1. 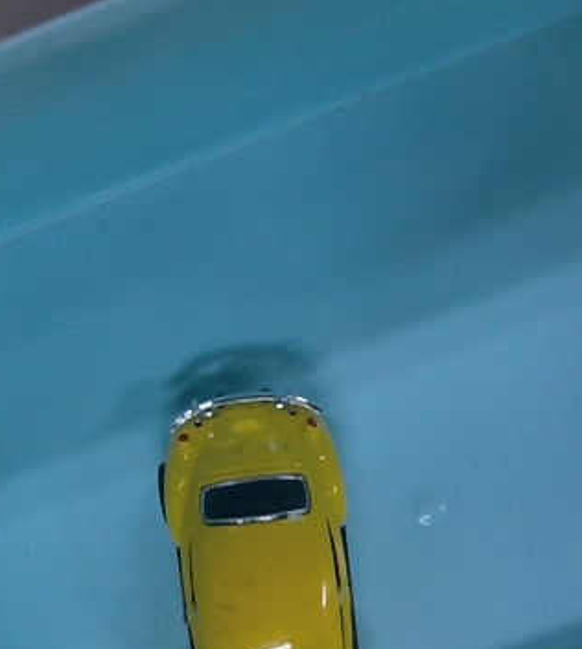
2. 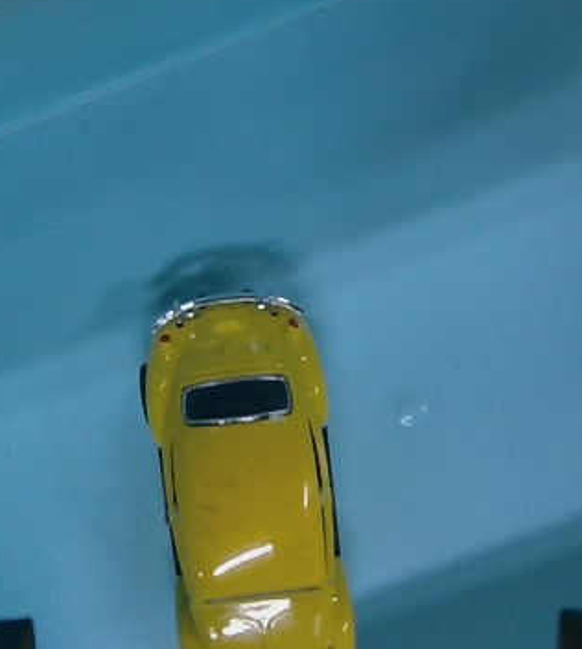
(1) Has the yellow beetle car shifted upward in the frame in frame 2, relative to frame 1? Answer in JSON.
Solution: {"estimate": "yes"}
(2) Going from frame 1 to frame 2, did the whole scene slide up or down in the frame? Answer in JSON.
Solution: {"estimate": "up"}
